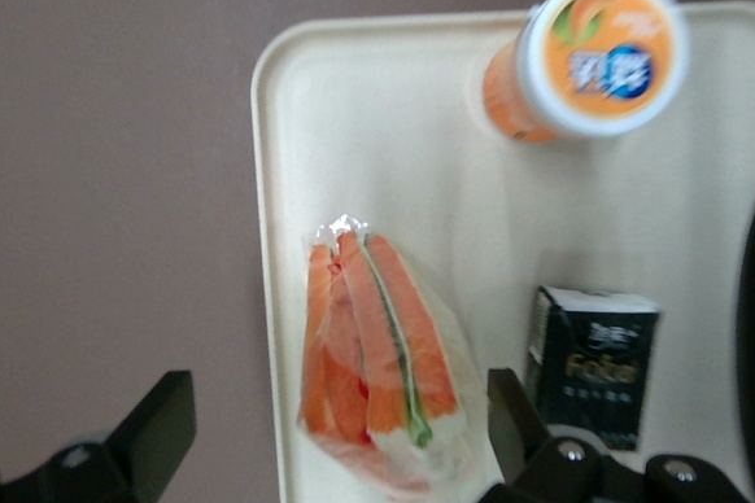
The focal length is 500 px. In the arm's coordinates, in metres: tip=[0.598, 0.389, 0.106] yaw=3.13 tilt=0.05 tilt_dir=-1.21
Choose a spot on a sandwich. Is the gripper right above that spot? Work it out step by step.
Sandwich: pixel (378, 377)
Going straight down, the gripper lands at: (351, 345)
Gap right in the picture ≈ 0.010 m
Gap up in the picture ≈ -0.007 m
Picture right, in the arm's axes = (cos(yaw), sin(yaw)) = (cos(3.13), sin(3.13)) = (-1.000, 0.012)
Picture up, in the arm's axes = (-sin(yaw), cos(yaw)) = (-0.012, -1.000)
Move = gap right × picture right + gap up × picture up = 0.010 × (-1.000, 0.012) + (-0.007) × (-0.012, -1.000) = (-0.010, 0.007) m
New position = tip + move = (0.598, 0.389) + (-0.010, 0.007) = (0.588, 0.396) m
Distance to move = √((-0.010)² + 0.007²) = 0.012 m
Lined up (within 0.02 m)? 0.012 < 0.02, so yes
